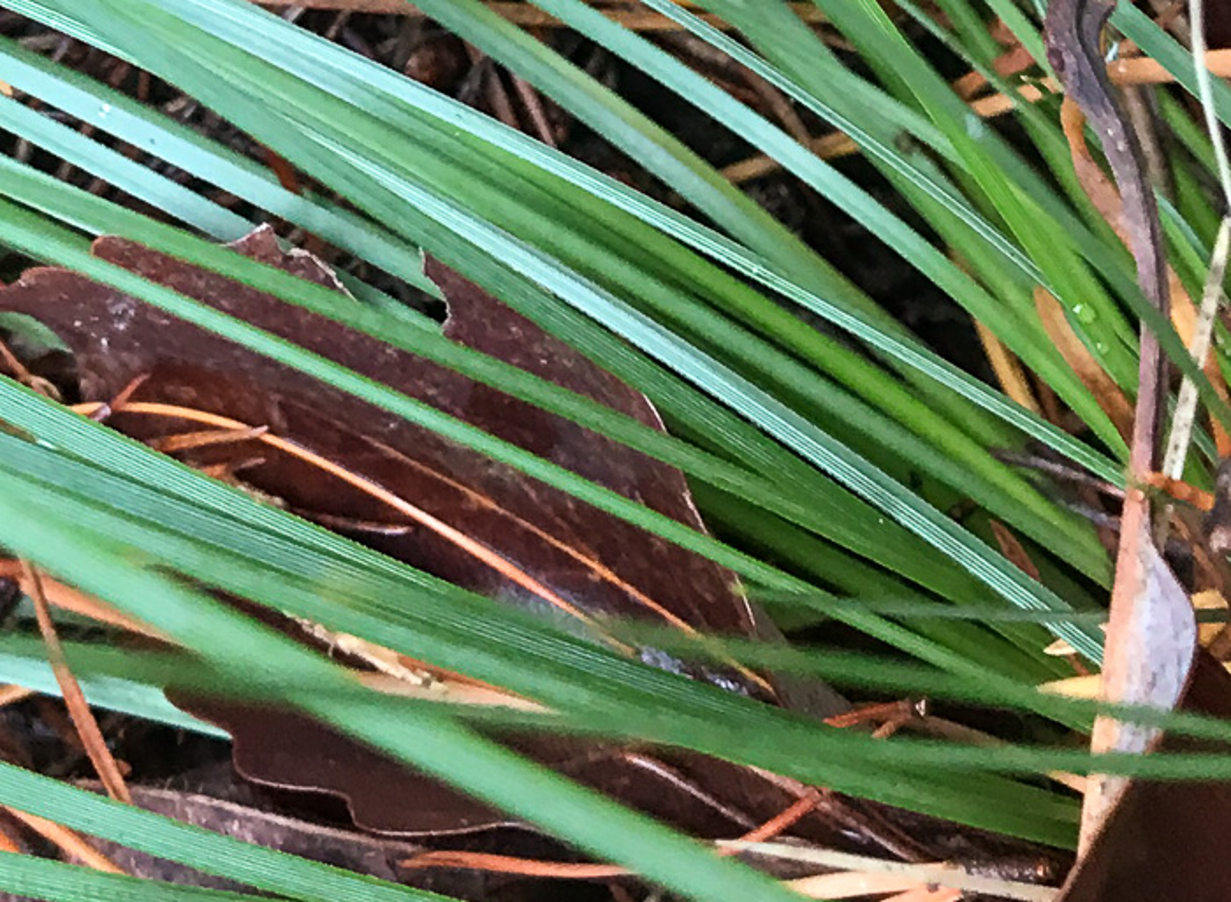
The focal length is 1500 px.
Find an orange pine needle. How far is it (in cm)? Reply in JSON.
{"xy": [433, 521], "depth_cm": 15.5}
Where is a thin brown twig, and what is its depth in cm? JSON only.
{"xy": [74, 695], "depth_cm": 15.9}
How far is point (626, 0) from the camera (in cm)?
17.7
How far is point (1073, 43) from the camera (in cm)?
12.4
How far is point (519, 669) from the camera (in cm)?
11.0
